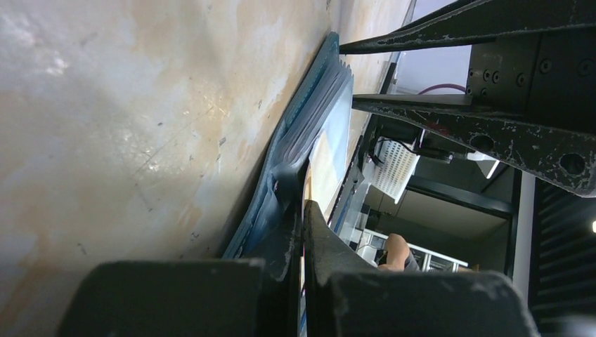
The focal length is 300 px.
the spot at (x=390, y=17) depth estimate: 0.342 m
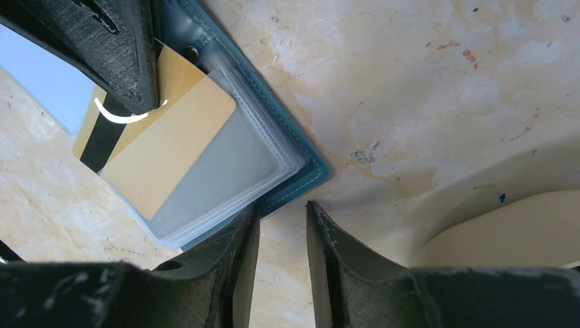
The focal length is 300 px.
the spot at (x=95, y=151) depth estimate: 0.145 m
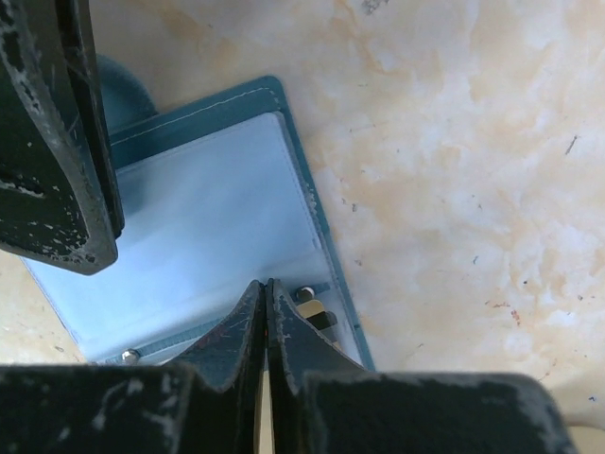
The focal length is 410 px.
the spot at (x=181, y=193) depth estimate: 0.139 m
